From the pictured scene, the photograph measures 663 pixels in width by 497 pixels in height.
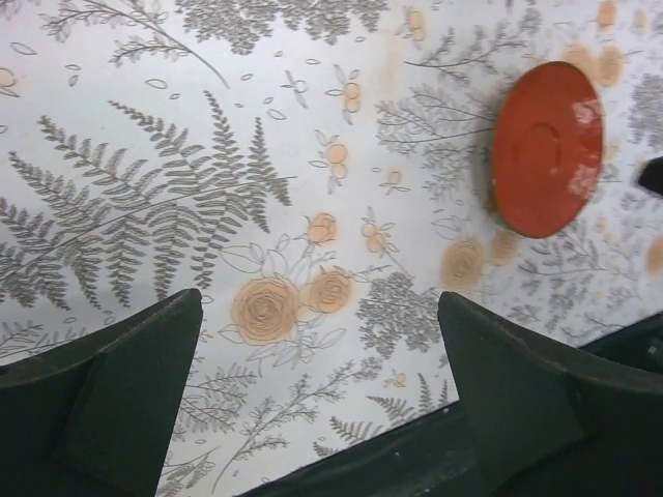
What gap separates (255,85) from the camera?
208 millimetres

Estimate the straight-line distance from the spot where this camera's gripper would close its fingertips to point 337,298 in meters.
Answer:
0.104

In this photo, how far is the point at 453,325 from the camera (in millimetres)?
135

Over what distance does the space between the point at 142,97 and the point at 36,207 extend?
68 millimetres

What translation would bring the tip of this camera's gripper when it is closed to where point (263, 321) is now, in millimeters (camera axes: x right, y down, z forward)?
(-33, 22, 85)

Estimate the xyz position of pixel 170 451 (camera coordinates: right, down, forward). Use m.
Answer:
(-0.085, 0.111, 0.224)

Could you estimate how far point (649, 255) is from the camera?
0.397m

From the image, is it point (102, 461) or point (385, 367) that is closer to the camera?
point (102, 461)

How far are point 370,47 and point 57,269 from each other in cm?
20.1

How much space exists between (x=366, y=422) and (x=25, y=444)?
0.246 m

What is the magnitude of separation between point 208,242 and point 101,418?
5.33 inches

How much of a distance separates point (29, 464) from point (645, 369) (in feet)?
1.716

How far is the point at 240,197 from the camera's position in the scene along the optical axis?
0.707 ft

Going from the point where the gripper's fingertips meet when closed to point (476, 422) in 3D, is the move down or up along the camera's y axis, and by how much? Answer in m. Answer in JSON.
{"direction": "down", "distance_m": 0.030}

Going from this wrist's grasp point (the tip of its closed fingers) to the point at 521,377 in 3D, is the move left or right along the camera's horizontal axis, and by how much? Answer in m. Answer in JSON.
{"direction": "right", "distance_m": 0.045}

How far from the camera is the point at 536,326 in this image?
0.342 metres

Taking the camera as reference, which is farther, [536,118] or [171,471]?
[536,118]

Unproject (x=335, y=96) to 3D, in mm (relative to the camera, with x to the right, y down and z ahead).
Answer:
(7, -87, 228)

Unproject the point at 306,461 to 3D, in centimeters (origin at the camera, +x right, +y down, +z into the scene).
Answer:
(-1.1, 13.7, 26.5)

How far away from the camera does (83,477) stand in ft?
0.259

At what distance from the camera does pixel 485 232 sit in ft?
0.972

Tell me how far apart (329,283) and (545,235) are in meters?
0.172

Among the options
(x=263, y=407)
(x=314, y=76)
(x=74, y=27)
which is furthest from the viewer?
(x=263, y=407)

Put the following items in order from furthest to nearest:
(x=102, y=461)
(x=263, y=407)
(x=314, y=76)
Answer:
(x=263, y=407) > (x=314, y=76) > (x=102, y=461)

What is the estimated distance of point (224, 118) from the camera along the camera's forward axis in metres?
0.204

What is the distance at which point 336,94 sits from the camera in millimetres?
228

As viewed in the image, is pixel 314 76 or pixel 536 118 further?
pixel 536 118
